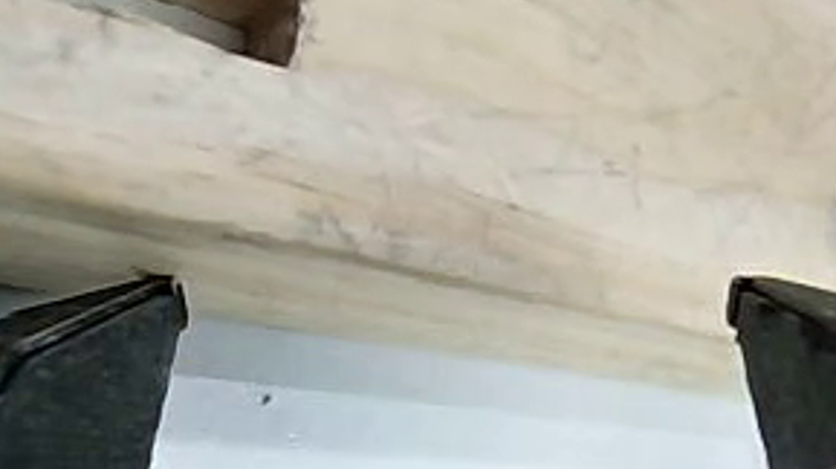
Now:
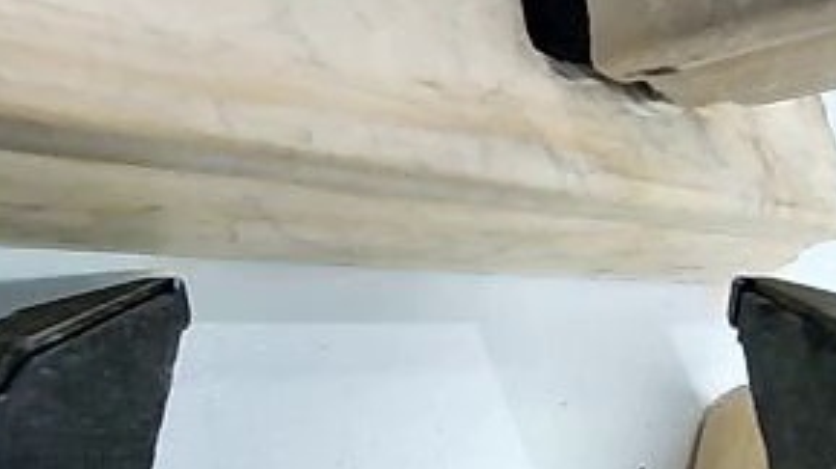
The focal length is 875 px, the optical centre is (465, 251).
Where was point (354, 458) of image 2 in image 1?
[612, 449]
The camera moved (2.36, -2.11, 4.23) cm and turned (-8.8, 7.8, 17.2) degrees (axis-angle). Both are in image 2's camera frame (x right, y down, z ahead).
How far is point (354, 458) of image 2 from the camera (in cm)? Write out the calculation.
In image 1: (612, 449)
Lens distortion: small
Corrected for the turn = (612, 449) rotated by (8.8, -7.8, -17.2) degrees = (522, 278)
Parallax in y = 278 − 458 = -180 px
Pixels from centre = 278 − 251 = 27 px
Depth = (focal length × move down − pixels from centre × move ahead) / parallax = (875 × (-2.11) − 27 × 4.23) / (-180) = (-1846.25 − 114.21) / (-180) = -1960.46 / (-180) = 10.9 cm
